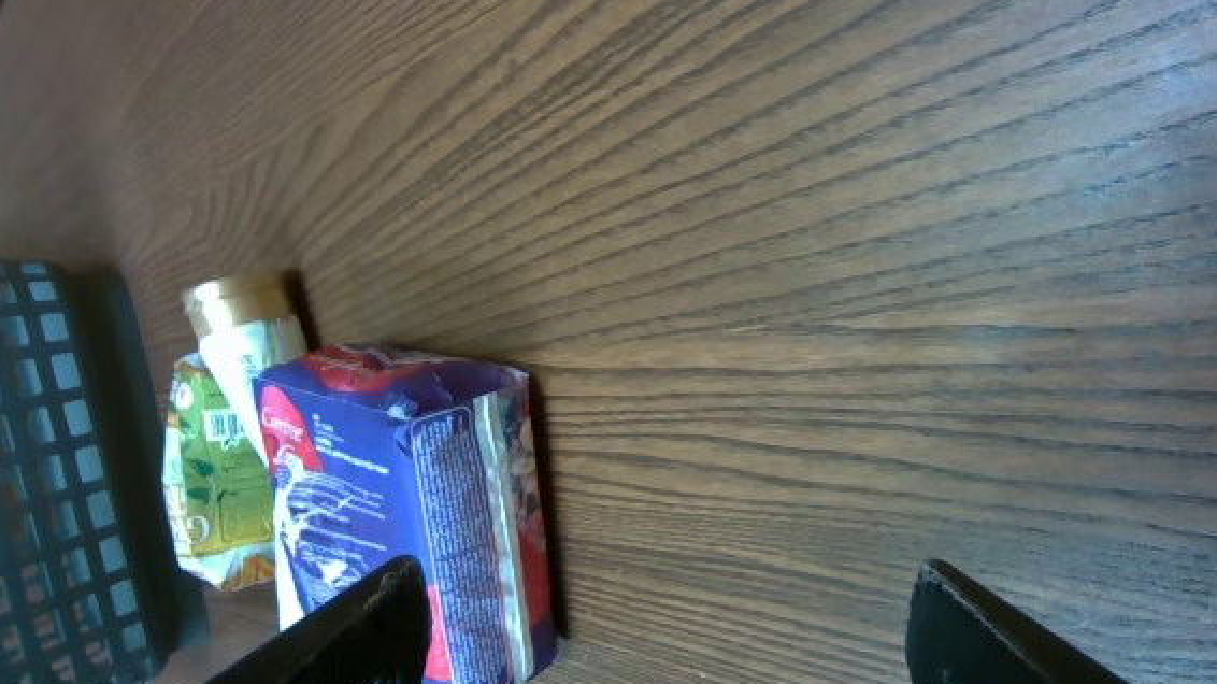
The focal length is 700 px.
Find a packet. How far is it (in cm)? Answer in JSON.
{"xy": [220, 497], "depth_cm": 39.5}
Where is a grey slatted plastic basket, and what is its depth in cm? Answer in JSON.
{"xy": [91, 599], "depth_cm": 52.0}
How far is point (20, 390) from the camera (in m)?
0.495
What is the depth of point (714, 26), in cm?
19.2
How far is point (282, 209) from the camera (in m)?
0.368
